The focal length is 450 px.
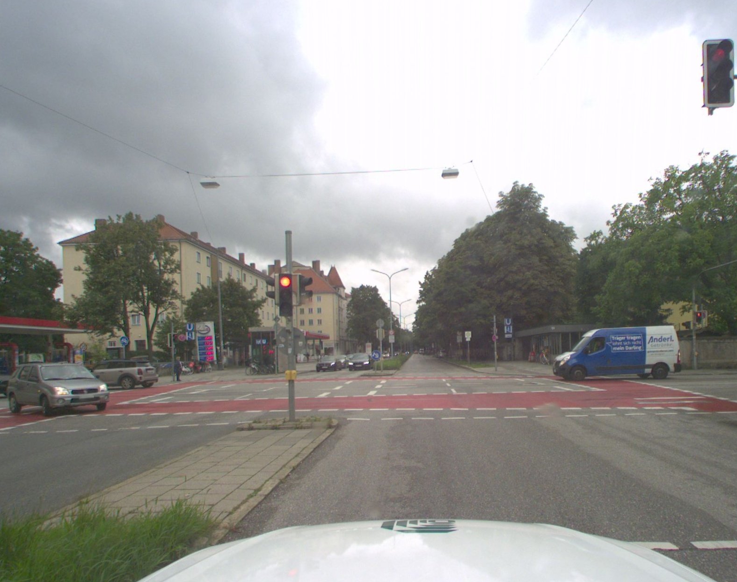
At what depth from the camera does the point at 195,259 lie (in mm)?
64068

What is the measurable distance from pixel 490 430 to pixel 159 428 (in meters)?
7.18

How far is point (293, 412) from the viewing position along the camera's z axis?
11638mm

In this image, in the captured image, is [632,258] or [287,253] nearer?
[287,253]

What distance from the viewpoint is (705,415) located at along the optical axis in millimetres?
8929

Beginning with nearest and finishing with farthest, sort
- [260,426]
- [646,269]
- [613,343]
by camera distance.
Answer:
[260,426] → [613,343] → [646,269]

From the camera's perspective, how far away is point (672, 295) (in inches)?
1004

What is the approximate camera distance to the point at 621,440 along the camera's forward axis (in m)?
6.81

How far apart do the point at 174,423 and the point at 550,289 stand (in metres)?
40.8

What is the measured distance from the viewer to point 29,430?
36.8 feet

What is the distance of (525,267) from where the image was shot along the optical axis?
45.8 m

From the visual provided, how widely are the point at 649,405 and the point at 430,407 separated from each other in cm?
560

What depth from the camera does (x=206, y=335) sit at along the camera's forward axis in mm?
47623

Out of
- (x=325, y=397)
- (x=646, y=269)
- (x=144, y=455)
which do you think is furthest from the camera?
(x=646, y=269)

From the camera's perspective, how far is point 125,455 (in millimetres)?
7354

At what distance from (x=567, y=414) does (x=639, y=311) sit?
20.3m

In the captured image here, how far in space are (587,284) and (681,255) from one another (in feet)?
30.3

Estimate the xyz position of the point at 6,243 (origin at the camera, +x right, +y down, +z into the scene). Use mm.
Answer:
(-45090, -5439, 63289)

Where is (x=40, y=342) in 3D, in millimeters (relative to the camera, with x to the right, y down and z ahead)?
(-43598, 7316, 65412)

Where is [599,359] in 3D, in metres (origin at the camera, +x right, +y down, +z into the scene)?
(10.65, 3.06, 19.62)

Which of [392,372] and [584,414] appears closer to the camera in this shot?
[584,414]

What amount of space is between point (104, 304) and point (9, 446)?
102 ft
